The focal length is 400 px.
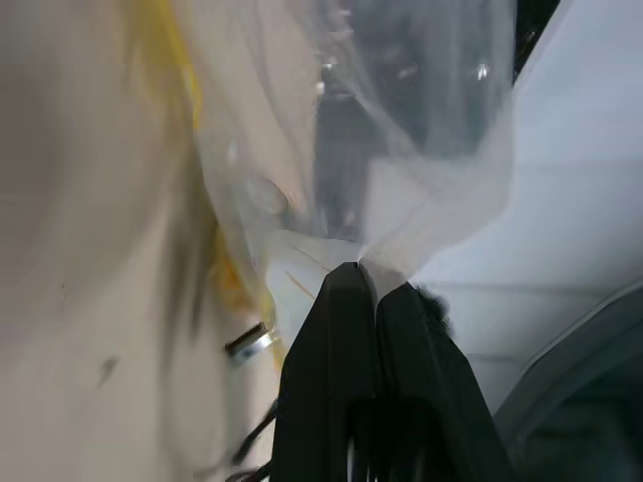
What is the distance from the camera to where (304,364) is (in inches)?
2.56

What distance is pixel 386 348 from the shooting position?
6.6 cm

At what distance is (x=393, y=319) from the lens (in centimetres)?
7.0

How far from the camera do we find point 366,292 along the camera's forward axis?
0.078 meters

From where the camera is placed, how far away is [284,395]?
0.062m

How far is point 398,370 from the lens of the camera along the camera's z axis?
0.204 feet

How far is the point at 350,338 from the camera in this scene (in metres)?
0.067
